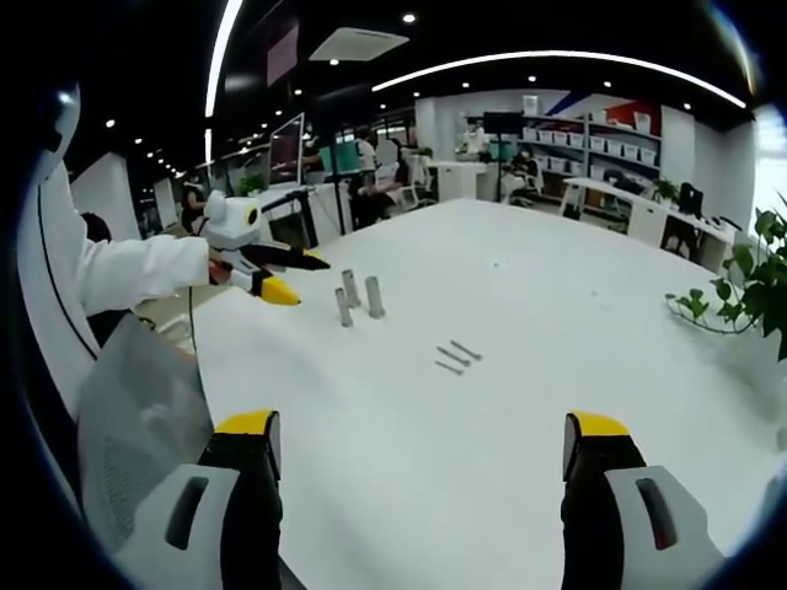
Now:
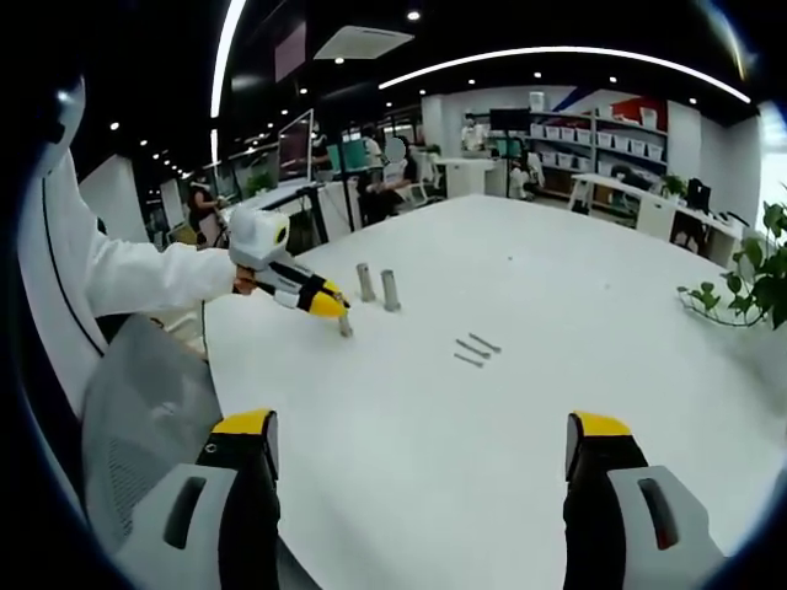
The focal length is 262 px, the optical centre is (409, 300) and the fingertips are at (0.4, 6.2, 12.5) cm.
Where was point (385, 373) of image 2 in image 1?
[369, 378]
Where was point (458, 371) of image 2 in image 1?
[441, 379]
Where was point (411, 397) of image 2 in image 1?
[393, 403]
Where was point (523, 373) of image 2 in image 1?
[505, 379]
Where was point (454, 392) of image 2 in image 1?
[435, 399]
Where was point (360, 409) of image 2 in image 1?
[346, 413]
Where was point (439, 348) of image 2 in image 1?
[422, 355]
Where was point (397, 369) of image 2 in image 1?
[381, 375]
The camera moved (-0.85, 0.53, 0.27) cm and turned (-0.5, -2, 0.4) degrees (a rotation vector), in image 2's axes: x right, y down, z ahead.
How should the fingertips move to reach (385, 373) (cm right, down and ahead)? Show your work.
Match in image 1: (369, 378)
Lens distortion: small
With the camera's turn undone = (369, 378) rotated by (0.5, 2, -0.4) degrees = (379, 375)
Parallax in x = 379 - 385 = -6 px, too small to triangulate
Depth ~ 30.7 cm
Right of the camera ~ -2.9 cm
Down from the camera ~ 8.7 cm
Offset = (right, down, depth) - fingertips = (-2.9, 8.7, 30.7) - (0.4, 6.2, 12.5) = (-3.3, 2.5, 18.2) cm
Between the fingers? no
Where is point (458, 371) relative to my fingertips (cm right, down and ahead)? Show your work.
Match in image 1: (441, 379)
Lens distortion: small
With the camera's turn undone = (441, 379) rotated by (0.5, 2, -0.4) degrees = (451, 377)
Parallax in x = 451 - 458 = -7 px, too small to triangulate
Depth ~ 29.5 cm
Right of the camera ~ 5.7 cm
Down from the camera ~ 8.3 cm
Offset = (right, down, depth) - fingertips = (5.7, 8.3, 29.5) - (0.4, 6.2, 12.5) = (5.3, 2.1, 17.0) cm
Between the fingers? no
